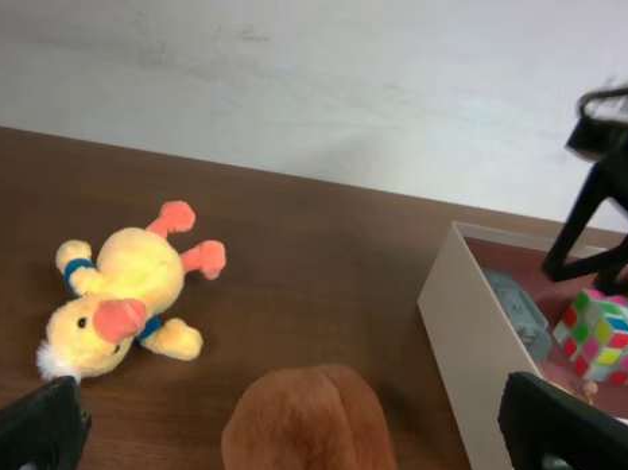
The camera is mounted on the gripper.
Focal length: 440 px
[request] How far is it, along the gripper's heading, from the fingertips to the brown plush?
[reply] About 6.1 centimetres, forward only.
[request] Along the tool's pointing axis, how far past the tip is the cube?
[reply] Still 20.4 centimetres.
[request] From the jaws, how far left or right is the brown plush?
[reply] For the brown plush: 0.3 centimetres right.
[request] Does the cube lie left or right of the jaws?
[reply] It's right for the cube.
